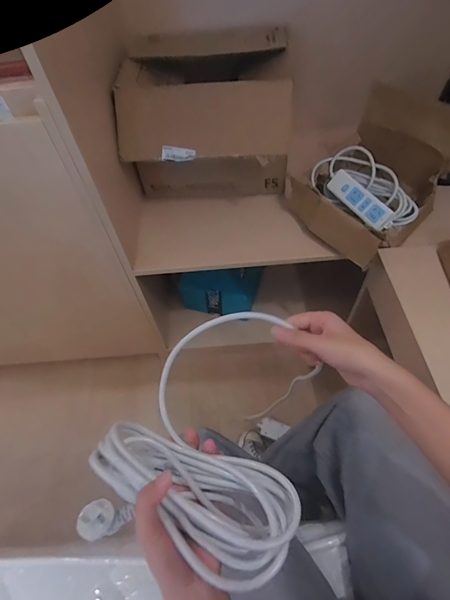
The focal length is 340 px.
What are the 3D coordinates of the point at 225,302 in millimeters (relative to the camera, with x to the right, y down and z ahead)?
(0, 8, 1138)

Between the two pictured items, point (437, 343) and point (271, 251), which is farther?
point (271, 251)

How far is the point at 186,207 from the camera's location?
0.931 m

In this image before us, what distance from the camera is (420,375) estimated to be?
648mm

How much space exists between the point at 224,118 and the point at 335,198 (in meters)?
0.320

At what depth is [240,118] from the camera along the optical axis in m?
0.776

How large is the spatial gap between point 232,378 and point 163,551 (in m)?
0.783

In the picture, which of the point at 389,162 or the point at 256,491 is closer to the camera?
the point at 256,491

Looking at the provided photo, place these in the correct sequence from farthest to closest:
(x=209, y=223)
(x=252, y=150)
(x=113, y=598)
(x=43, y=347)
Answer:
(x=43, y=347)
(x=209, y=223)
(x=252, y=150)
(x=113, y=598)

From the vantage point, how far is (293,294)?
1.229 metres

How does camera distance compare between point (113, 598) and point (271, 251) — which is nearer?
point (113, 598)

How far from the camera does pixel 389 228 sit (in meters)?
0.775

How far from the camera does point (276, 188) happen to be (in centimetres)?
91.9

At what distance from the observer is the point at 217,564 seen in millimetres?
311

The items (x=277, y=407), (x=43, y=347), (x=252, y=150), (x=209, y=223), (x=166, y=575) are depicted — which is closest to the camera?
(x=166, y=575)

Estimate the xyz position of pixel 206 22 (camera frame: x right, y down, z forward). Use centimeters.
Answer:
(-5.7, -85.8, 105.9)

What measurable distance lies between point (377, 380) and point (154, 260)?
0.625 metres

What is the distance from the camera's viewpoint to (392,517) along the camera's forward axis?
45.5cm

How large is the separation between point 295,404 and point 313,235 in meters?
0.501

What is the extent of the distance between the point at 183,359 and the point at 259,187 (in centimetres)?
57.9

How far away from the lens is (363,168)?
2.707ft

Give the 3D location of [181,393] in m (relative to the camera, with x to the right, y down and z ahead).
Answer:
(-0.143, 0.306, 1.111)

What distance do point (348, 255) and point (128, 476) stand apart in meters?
0.650
